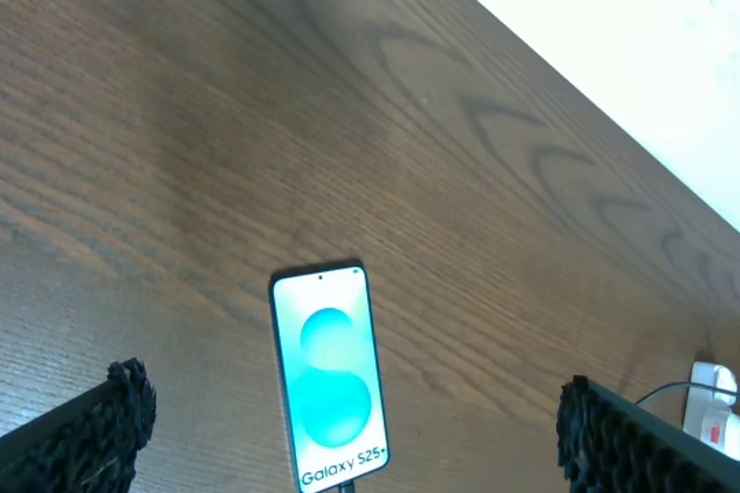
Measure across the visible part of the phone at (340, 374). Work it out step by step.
Physical size: about 7.5 cm
Edge pixels: (282, 382), (379, 369)
Size in the image = sqrt((379 - 282)^2 + (382 - 369)^2) = 98 px
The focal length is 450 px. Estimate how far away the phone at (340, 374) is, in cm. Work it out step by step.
Distance = focal length * physical size / size in the image = 450 * 7.5 / 98 = 34.4 cm
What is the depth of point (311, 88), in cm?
33.6
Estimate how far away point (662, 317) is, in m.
0.539
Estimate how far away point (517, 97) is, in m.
0.438
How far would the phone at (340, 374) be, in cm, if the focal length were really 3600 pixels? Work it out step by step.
Distance = focal length * physical size / size in the image = 3600 * 7.5 / 98 = 275.5 cm
